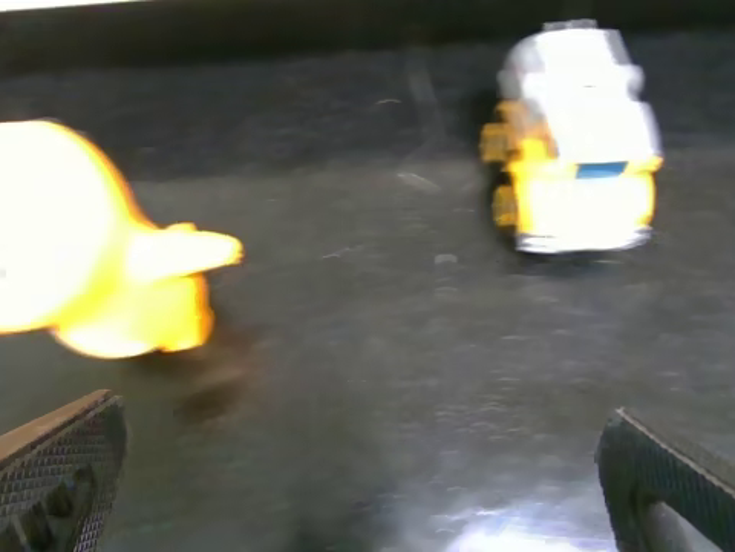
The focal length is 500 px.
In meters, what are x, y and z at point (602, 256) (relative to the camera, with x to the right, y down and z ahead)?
(0.124, -0.010, 0.269)

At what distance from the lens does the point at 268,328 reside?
0.850 ft

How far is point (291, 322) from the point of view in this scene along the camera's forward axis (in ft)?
0.852

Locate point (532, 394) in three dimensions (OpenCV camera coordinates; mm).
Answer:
(77, 56, 237)

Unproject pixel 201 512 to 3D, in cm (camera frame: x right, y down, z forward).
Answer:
(-7.5, 10.7, 21.9)

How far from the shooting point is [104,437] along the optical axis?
0.286 ft

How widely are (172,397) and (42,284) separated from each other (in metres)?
0.120

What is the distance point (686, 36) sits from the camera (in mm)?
333

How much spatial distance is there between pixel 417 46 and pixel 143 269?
10.11 inches

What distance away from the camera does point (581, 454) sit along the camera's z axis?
0.225 m

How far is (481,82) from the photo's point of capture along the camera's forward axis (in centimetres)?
32.6

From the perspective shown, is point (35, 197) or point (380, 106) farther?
point (380, 106)

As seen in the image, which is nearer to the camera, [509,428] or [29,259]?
[29,259]

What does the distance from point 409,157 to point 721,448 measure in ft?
0.692

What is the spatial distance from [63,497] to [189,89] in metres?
0.320

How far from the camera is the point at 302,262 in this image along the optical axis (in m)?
0.275

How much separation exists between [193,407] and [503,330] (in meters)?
0.159

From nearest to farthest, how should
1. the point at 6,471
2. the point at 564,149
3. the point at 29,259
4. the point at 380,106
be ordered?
1. the point at 6,471
2. the point at 29,259
3. the point at 564,149
4. the point at 380,106

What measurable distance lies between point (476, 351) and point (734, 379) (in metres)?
0.116

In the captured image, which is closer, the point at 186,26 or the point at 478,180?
the point at 478,180

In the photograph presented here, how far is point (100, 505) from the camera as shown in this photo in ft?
0.285

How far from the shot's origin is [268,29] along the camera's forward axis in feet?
1.181

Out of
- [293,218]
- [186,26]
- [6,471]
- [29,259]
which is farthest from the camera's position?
[186,26]
